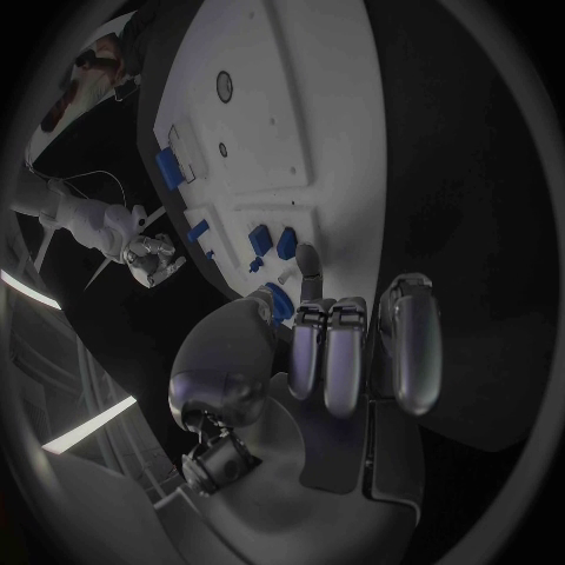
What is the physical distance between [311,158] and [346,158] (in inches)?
0.96

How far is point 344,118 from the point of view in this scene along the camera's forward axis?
0.214ft

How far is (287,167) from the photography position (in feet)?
0.327

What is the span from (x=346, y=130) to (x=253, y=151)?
7.2cm

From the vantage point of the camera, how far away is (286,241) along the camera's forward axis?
13.0 centimetres

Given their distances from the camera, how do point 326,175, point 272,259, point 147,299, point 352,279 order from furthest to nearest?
point 147,299 → point 272,259 → point 352,279 → point 326,175

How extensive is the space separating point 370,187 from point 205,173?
0.192 m

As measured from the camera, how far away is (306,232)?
0.410 ft

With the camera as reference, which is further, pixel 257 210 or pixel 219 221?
pixel 219 221

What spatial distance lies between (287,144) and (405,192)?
2.99 inches

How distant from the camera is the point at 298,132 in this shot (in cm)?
8.0

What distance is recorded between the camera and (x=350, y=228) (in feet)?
0.351

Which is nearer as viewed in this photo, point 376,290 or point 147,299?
point 376,290

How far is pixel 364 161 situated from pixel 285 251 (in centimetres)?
8.1

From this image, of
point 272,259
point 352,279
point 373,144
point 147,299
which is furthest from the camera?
point 147,299

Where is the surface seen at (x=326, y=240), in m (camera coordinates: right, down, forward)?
(0.035, -0.029, 0.128)

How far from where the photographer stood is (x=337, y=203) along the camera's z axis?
0.334 ft

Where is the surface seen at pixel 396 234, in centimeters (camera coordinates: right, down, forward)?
(7.2, -2.5, 8.6)

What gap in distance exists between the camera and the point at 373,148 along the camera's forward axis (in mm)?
66

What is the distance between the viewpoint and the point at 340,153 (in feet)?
0.262

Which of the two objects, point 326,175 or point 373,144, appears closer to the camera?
point 373,144

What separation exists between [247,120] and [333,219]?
0.088 metres

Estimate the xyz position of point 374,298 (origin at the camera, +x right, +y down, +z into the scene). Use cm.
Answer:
(7.9, 1.0, 12.5)
